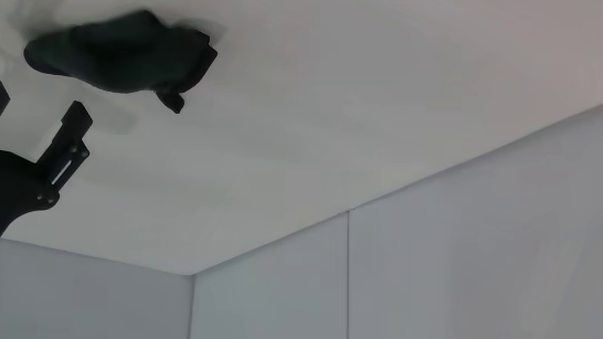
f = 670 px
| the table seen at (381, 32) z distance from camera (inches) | 18 |
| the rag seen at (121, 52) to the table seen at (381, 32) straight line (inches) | 7 |
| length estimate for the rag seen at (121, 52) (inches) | 4 |
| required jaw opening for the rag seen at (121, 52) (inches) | 2 |
